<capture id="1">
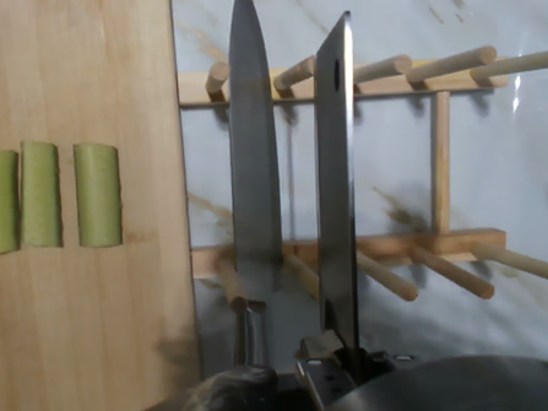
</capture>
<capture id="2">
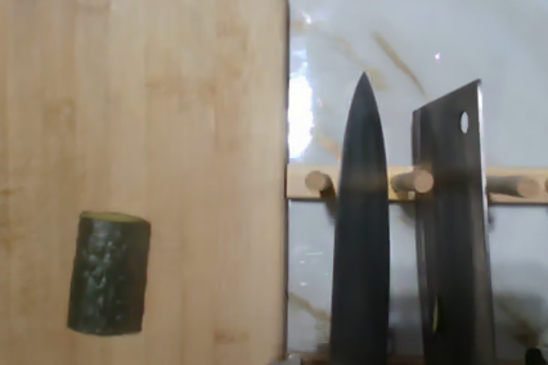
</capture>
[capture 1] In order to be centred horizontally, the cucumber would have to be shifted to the right.
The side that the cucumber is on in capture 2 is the left.
